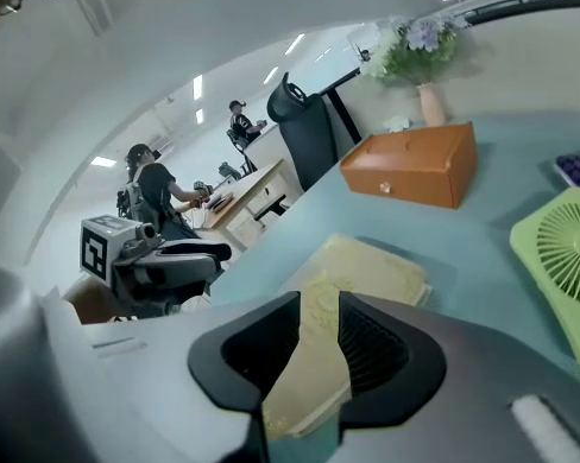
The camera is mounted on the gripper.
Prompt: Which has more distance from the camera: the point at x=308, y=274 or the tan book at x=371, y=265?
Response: the point at x=308, y=274

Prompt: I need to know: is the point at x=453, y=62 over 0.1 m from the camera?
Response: yes

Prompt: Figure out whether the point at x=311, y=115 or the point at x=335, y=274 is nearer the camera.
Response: the point at x=335, y=274

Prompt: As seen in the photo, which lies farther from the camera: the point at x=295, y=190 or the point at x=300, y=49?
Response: the point at x=300, y=49

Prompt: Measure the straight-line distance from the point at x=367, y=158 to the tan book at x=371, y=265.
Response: around 0.234 m

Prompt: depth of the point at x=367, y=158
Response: around 0.318 m

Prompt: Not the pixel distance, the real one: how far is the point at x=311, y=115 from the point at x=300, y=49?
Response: around 5.538 m

